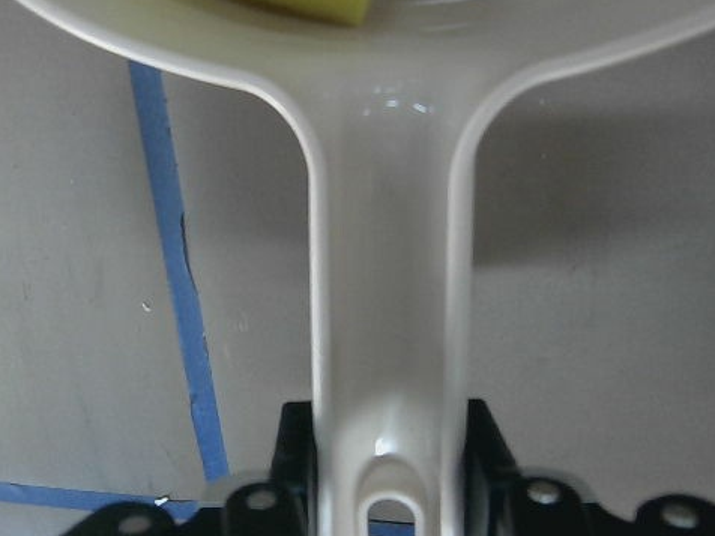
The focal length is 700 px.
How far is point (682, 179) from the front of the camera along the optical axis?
0.194 meters

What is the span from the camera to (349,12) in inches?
6.40

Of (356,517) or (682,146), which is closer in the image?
(356,517)

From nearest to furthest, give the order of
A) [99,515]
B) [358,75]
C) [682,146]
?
[99,515] → [358,75] → [682,146]

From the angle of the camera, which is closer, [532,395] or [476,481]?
[476,481]

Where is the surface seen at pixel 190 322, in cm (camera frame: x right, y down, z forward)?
(-5.7, 1.9, 23.9)

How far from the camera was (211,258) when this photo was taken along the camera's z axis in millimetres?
229

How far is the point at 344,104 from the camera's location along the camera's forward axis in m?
0.152

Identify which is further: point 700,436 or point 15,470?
point 15,470

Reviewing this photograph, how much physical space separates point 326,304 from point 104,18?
0.080m

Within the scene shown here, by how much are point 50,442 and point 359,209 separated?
186 millimetres

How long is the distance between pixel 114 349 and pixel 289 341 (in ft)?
0.215

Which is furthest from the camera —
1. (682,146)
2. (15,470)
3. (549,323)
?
(15,470)

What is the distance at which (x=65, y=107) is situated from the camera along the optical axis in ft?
0.717

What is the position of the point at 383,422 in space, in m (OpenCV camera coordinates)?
(0.006, 0.034, 0.156)

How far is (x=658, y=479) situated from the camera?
0.748 feet

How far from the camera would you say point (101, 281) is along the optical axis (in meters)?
0.239

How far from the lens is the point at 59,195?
23.0cm

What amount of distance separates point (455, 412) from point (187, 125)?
0.122 metres

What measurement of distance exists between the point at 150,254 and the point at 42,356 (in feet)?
0.213

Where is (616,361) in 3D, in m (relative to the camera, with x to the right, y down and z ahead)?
(0.079, 0.028, 0.216)

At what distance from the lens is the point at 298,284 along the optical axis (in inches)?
8.91

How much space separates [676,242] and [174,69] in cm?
14.2
